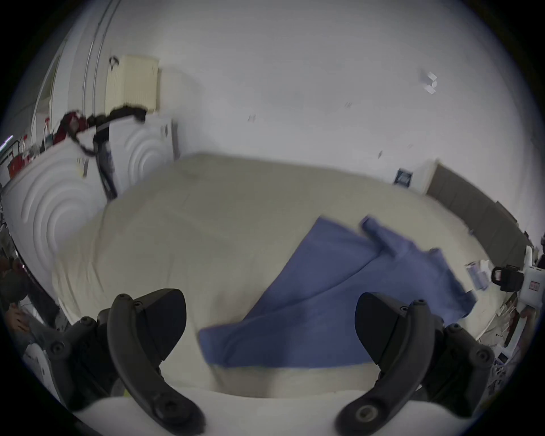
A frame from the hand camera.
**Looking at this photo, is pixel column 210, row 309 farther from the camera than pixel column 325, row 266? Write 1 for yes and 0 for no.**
0

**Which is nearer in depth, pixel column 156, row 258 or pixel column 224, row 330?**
Pixel column 224, row 330

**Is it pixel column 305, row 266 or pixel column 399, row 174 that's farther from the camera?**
Pixel column 399, row 174

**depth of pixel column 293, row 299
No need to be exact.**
27 cm

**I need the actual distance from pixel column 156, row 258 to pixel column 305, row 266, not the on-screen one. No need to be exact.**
34 cm

